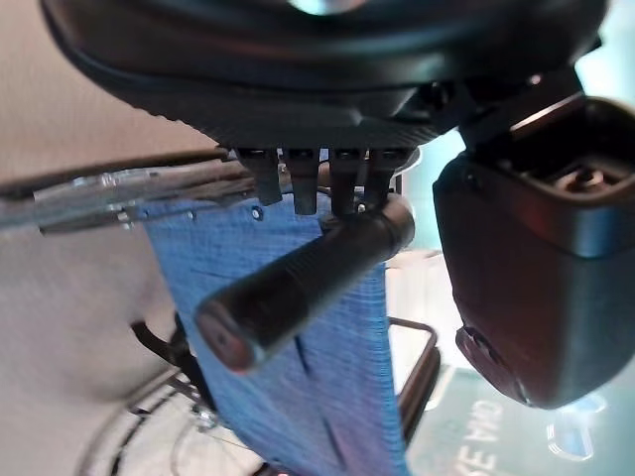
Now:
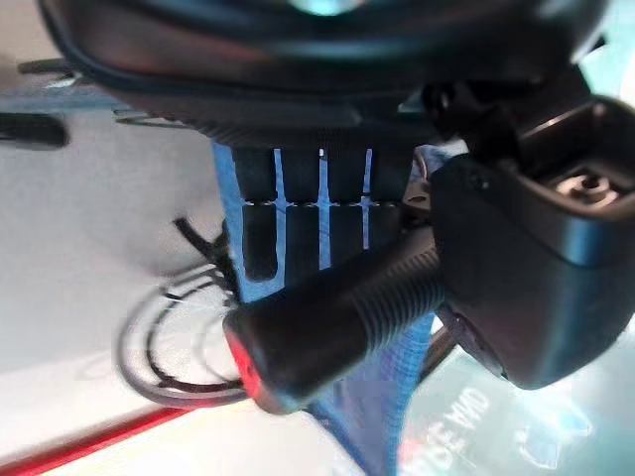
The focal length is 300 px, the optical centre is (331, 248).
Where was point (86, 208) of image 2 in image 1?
[25, 348]
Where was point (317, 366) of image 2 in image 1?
moved
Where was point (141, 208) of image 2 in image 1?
[86, 329]
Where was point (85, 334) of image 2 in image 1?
out of view
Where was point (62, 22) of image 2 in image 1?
on the gripper
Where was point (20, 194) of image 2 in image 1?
out of view
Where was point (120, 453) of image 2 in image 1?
out of view
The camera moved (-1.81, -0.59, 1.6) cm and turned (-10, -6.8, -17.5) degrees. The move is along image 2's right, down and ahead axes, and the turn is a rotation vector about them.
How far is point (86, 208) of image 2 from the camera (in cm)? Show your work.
Match in image 1: (25, 348)
Lens distortion: small
Corrected for the turn = (25, 348) rotated by (10, 6.8, 17.5) degrees = (87, 207)
Shift in x = 87 - 86 = 1 px, too small to triangulate
Depth ≈ 66.2 cm
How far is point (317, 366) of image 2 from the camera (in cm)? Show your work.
Match in image 1: it moved, so can't triangulate
Depth ≈ 8.6 cm
